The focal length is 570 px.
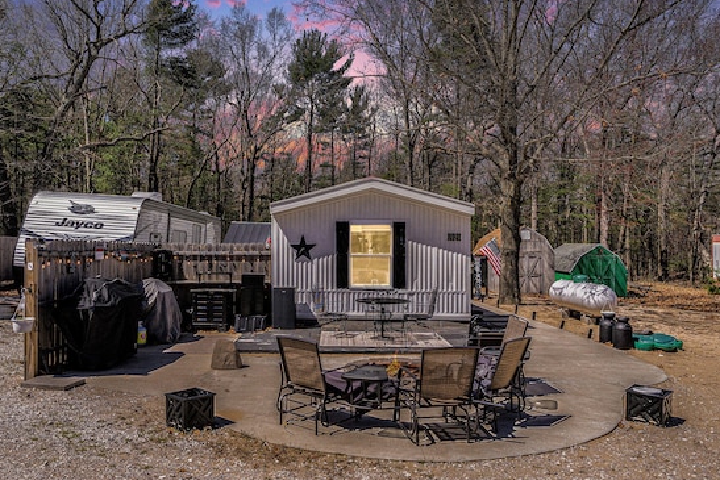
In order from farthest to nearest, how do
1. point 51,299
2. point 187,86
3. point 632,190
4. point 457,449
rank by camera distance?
point 187,86
point 632,190
point 51,299
point 457,449

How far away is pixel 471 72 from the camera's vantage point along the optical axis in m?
17.7

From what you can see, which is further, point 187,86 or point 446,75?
point 187,86

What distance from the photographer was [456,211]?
11.3 m

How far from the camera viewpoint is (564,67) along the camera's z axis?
59.0 ft

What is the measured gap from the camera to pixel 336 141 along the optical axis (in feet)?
129

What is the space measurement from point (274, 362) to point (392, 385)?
3.14 meters

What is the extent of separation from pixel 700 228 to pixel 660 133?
6.00 m

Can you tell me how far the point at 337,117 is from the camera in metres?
35.4

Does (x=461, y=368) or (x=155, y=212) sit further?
(x=155, y=212)

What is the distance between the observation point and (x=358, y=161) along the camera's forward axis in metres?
41.1

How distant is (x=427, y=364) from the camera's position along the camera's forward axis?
5.08m

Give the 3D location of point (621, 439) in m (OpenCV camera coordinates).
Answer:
(2.43, 1.85, 5.32)

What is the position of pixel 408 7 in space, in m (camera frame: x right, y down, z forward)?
(1.45, -6.97, 16.89)

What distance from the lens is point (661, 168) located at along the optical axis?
24045 mm

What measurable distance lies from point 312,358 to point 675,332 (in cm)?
1032

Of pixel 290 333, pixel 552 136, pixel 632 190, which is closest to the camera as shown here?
pixel 290 333

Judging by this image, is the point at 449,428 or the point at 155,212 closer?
the point at 449,428

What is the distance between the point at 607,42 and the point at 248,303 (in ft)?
44.4

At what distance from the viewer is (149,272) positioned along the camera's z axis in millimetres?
11940

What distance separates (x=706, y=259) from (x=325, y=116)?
21.6m

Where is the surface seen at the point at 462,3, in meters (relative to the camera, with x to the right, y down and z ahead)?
(2.89, -6.69, 15.98)

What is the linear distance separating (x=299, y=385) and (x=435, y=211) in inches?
258
